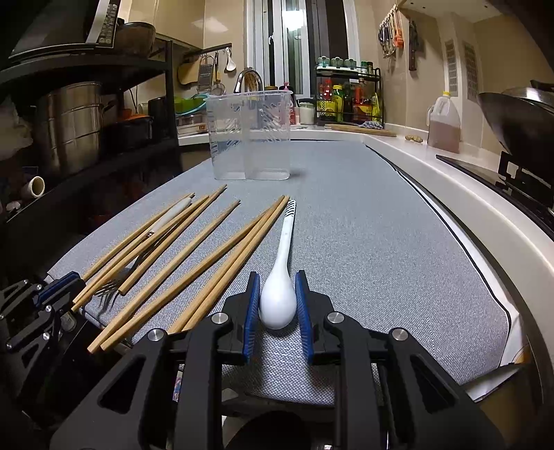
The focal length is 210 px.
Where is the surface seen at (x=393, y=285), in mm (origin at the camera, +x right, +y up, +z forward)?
(87, -44, 137)

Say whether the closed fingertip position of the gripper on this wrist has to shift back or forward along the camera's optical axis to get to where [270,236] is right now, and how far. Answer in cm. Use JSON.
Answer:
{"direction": "forward", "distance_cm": 7.4}

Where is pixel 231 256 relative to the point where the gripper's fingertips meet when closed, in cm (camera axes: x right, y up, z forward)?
(-3.8, 1.2, 4.1)

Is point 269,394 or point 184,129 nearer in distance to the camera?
point 269,394

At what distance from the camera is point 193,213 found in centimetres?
24.9

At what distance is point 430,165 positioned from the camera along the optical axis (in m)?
0.27

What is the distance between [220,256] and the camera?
0.18 metres

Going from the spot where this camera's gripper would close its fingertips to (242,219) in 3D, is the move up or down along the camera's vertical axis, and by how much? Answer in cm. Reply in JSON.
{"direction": "up", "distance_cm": 4.4}

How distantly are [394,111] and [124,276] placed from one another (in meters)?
1.19

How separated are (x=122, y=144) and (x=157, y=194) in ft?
1.84

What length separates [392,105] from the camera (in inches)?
34.01

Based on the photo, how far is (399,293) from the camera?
0.13 metres

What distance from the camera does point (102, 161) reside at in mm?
501

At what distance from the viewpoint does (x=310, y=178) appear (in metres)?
0.36

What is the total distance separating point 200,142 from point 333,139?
0.56 meters

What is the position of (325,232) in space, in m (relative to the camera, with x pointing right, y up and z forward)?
(0.048, -0.005, 0.207)

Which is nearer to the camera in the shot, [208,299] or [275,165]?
[208,299]

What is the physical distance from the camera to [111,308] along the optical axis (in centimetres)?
11.7

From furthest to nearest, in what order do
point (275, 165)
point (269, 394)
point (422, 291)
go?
1. point (275, 165)
2. point (422, 291)
3. point (269, 394)

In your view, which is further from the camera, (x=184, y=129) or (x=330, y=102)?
(x=184, y=129)

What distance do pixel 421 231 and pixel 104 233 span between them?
0.39m

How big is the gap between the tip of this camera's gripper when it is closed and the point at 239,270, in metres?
0.05

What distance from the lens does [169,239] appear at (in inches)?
7.73

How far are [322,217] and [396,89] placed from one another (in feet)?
3.31

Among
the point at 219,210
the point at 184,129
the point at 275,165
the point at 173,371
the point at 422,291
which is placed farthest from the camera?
the point at 184,129

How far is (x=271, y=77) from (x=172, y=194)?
4.453ft

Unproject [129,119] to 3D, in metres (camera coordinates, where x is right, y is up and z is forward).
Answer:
(-0.566, 0.410, 0.592)
